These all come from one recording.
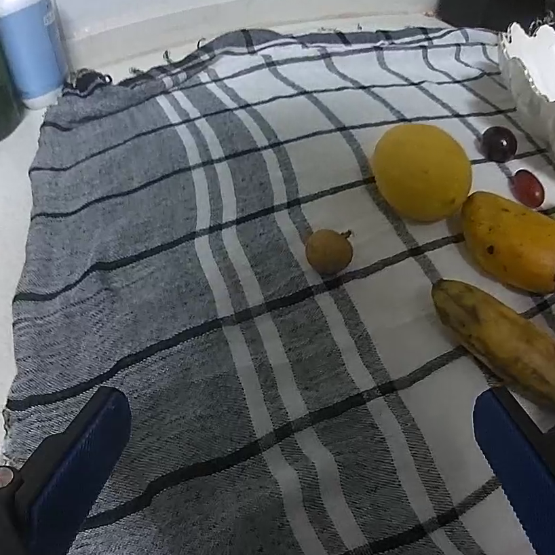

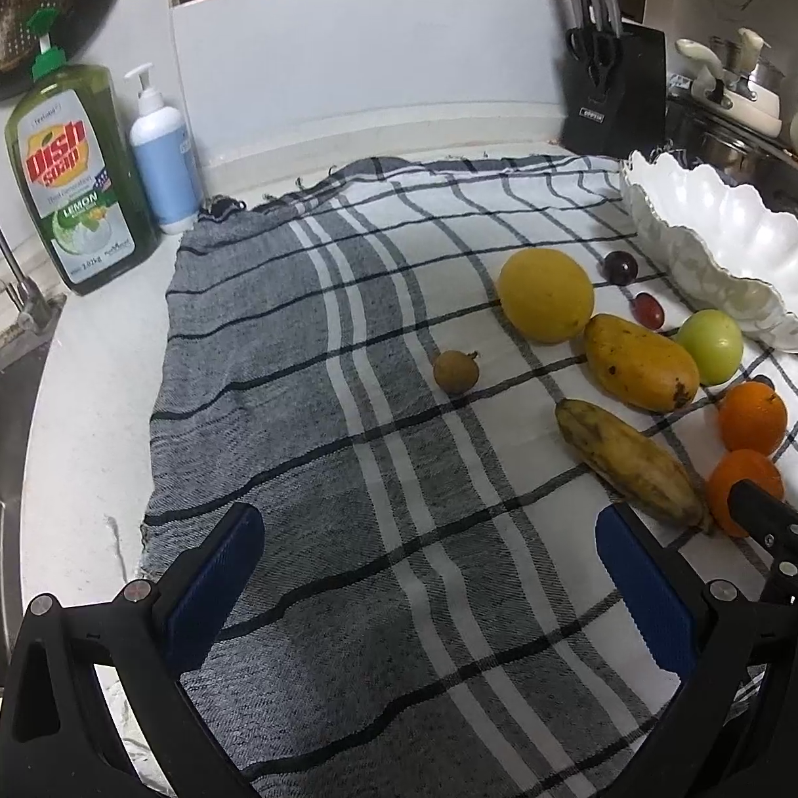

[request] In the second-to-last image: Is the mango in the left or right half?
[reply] right
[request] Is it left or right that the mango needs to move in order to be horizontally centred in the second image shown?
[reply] left
